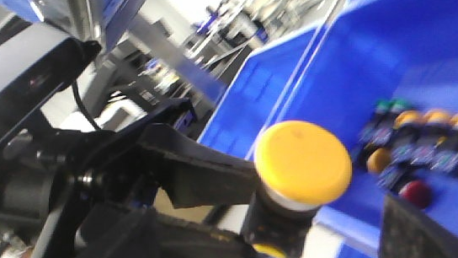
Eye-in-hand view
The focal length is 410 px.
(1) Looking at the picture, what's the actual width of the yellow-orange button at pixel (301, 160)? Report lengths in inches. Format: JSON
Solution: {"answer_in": 1.4}
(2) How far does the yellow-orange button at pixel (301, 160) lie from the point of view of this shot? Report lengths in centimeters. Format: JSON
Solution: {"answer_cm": 15.1}
